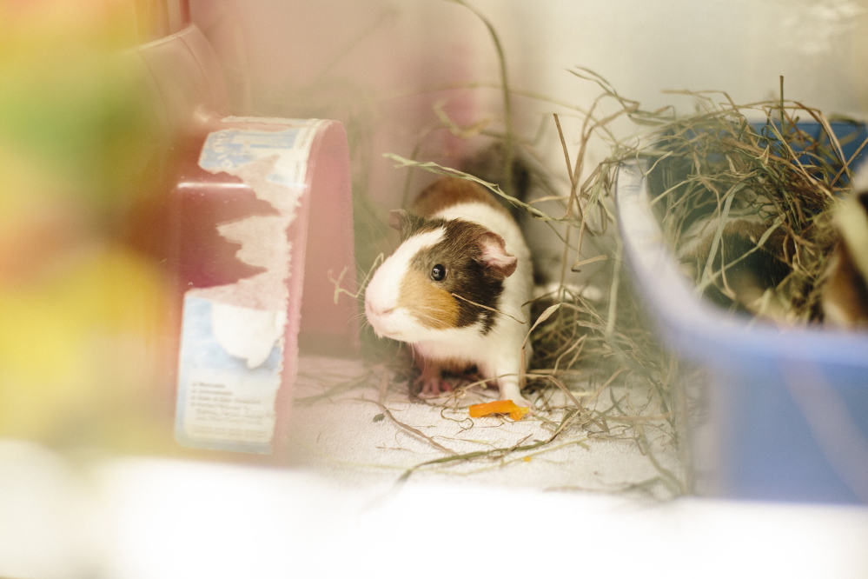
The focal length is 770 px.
Q: Which has the bigger maximum extent, the peeling sticker or the orange carrot piece?
A: peeling sticker
Q: 20cm of clearance, enough for the guinea pig located at x=457, y=287?
A: Yes.
Q: Length of the straight line joining the orange carrot piece located at x=499, y=409 and the peeling sticker located at x=246, y=304? In centimetres, please.
A: 13.5
Q: What's the depth of the peeling sticker in this frame? In centimetres, please.
A: 31.7
